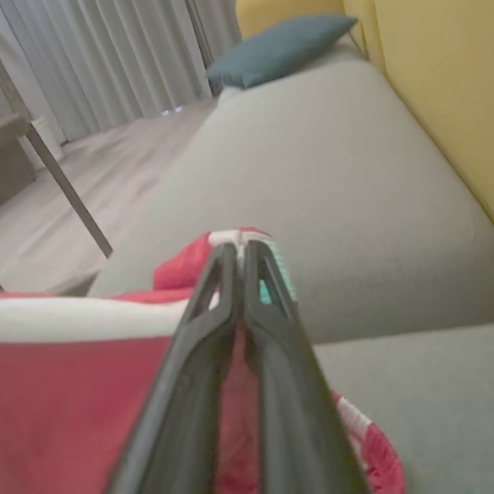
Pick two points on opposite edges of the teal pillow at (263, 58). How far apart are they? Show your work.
Actual size ≈ 53.6 cm
Edge pixels: (216, 82), (346, 17)
Size in pixels = sqrt((346 - 216)^2 + (82 - 17)^2) = 145 px
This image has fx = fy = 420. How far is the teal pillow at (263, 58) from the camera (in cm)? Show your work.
Distance from the camera = focal length * actual size / size in pixels = 420 * 53.6 / 145 = 155.3 cm
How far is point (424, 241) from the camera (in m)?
0.456
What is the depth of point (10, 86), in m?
3.175
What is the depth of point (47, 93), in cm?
388.8
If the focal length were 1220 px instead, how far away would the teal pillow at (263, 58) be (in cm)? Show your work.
Distance from the camera = focal length * actual size / size in pixels = 1220 * 53.6 / 145 = 451.0 cm
